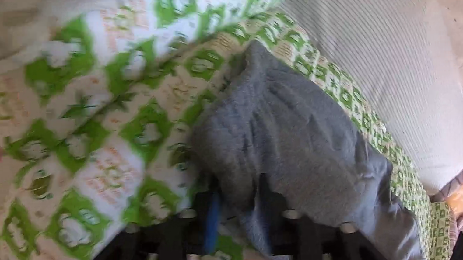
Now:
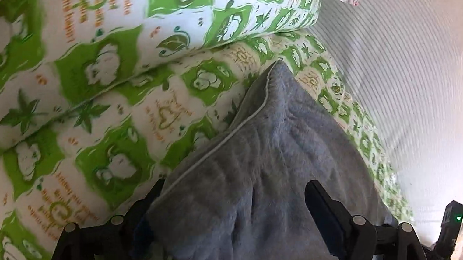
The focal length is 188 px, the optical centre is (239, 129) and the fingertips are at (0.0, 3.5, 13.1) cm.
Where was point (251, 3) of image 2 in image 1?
[224, 2]
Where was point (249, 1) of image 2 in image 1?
[222, 1]
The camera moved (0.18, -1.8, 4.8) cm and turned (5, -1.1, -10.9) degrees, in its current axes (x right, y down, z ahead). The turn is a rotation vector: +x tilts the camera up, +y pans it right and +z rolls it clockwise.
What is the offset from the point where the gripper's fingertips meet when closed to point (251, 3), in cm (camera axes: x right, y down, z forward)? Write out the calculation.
In image 1: (224, 2)
Lens distortion: too large to triangulate
Estimated depth ≈ 11.8 cm
Right of the camera ≈ 0.9 cm
Down from the camera ≈ -9.5 cm
From the fingertips = (right, down, depth) − fingertips = (0.9, -9.5, 11.8) − (0.0, 3.5, 13.1) = (0.9, -13.0, -1.3) cm
Between the fingers? no
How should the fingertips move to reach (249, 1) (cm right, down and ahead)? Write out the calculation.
In image 1: (222, 1)
Lens distortion: too large to triangulate
Estimated depth ≈ 11.5 cm
Right of the camera ≈ 0.7 cm
Down from the camera ≈ -9.4 cm
From the fingertips = (right, down, depth) − fingertips = (0.7, -9.4, 11.5) − (0.0, 3.5, 13.1) = (0.7, -12.9, -1.6) cm
Between the fingers? no
